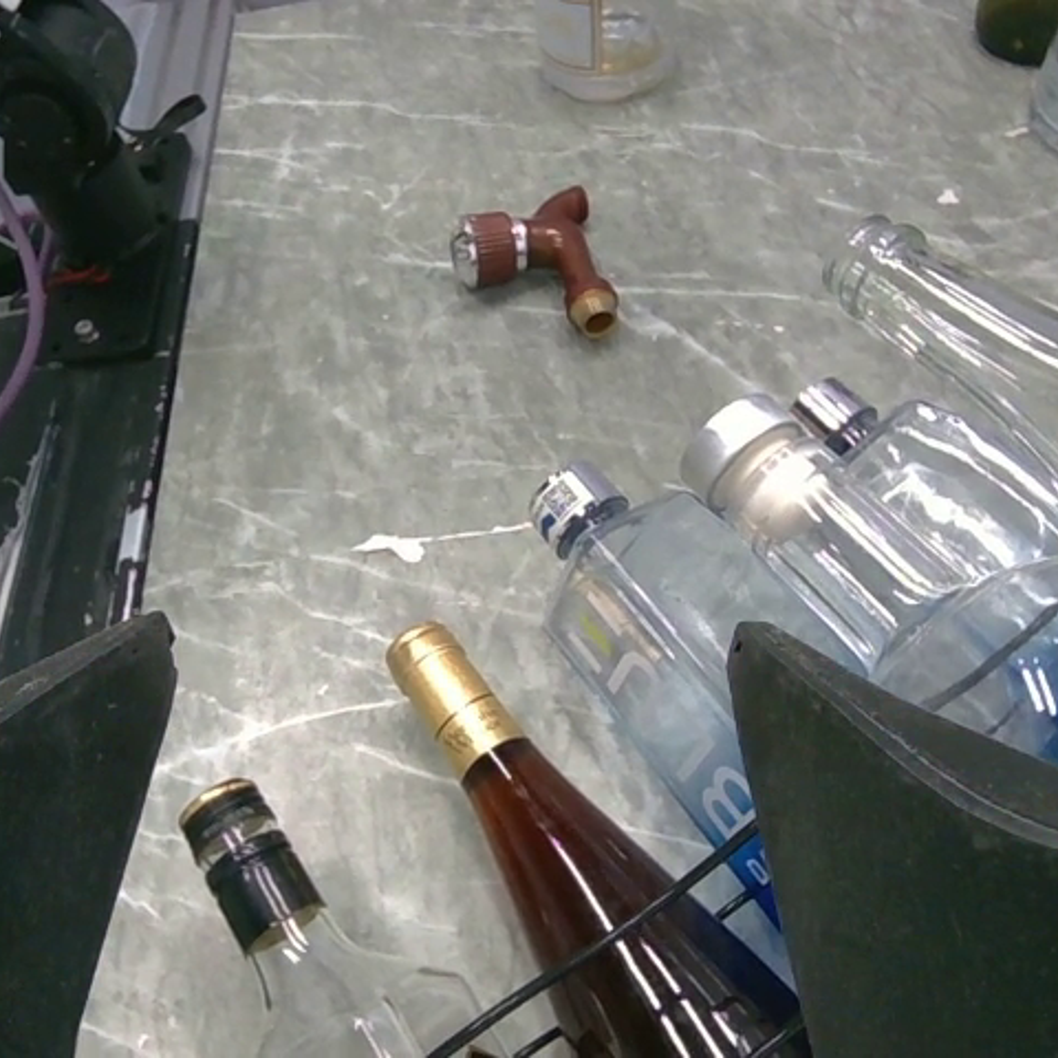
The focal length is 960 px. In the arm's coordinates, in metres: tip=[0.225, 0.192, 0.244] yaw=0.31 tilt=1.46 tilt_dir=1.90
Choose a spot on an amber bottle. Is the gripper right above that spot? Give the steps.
Amber bottle: pixel (675, 992)
Where the gripper would land: (540, 908)
Offset right in the image ≈ 0.040 m
Offset up in the image ≈ -0.026 m
Image right, in the arm's axes = (cos(yaw), sin(yaw)) = (cos(0.31), sin(0.31)) = (0.952, 0.305)
Image up, in the arm's axes = (-sin(yaw), cos(yaw)) = (-0.305, 0.952)
Move = offset right · image right + offset up · image up = 0.040 · (0.952, 0.305) + (-0.026) · (-0.305, 0.952) = (0.046, -0.013) m
New position = tip + move = (0.225, 0.192) + (0.046, -0.013) = (0.271, 0.179) m
Distance to move = √(0.046² + (-0.013)²) = 0.048 m
Lined up (within 0.02 m)? 0.048 ≥ 0.02, so no
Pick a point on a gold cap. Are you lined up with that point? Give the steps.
Gold cap: pixel (441, 684)
Where the gripper would land: (540, 908)
Offset right in the image ≈ -0.033 m
Offset up in the image ≈ 0.080 m
Image right, in the arm's axes = (cos(yaw), sin(yaw)) = (cos(0.31), sin(0.31)) = (0.952, 0.305)
Image up, in the arm's axes = (-sin(yaw), cos(yaw)) = (-0.305, 0.952)
Move = offset right · image right + offset up · image up = -0.033 · (0.952, 0.305) + 0.080 · (-0.305, 0.952) = (-0.056, 0.066) m
New position = tip + move = (0.225, 0.192) + (-0.056, 0.066) = (0.169, 0.258) m
Distance to move = √((-0.056)² + 0.066²) = 0.087 m
Lined up (within 0.02 m)? 0.087 ≥ 0.02, so no
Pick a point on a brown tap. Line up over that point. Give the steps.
Brown tap: pixel (508, 243)
Where the gripper would land: (540, 908)
Offset right in the image ≈ -0.008 m
Offset up in the image ≈ 0.336 m
Image right, in the arm's axes = (cos(yaw), sin(yaw)) = (cos(0.31), sin(0.31)) = (0.952, 0.305)
Image up, in the arm's axes = (-sin(yaw), cos(yaw)) = (-0.305, 0.952)
Move = offset right · image right + offset up · image up = -0.008 · (0.952, 0.305) + 0.336 · (-0.305, 0.952) = (-0.110, 0.317) m
New position = tip + move = (0.225, 0.192) + (-0.110, 0.317) = (0.115, 0.509) m
Distance to move = √((-0.110)² + 0.317²) = 0.336 m
Lined up before the move (within 0.02 m)? 0.336 ≥ 0.02, so no
